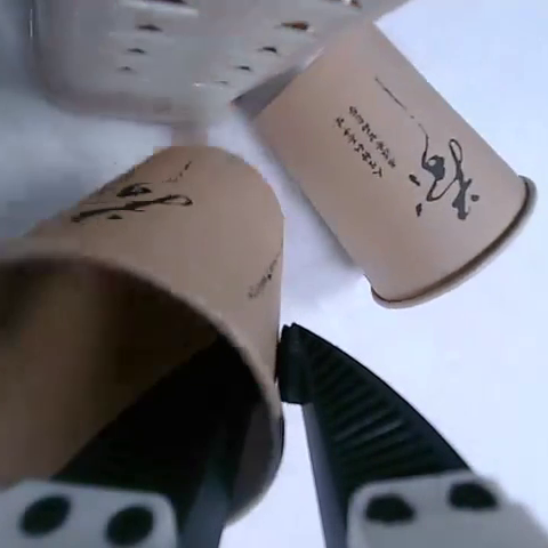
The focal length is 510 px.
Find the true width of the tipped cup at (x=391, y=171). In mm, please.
58 mm
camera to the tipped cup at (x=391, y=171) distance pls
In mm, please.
165 mm
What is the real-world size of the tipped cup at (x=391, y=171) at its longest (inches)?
3.3 in
